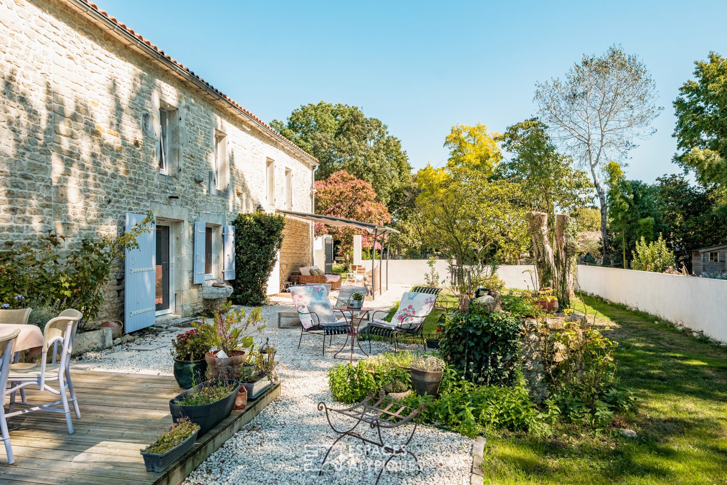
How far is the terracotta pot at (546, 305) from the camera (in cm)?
526.6
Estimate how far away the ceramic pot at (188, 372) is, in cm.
390.4
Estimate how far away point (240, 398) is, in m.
3.615
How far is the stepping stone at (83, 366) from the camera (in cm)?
498.4
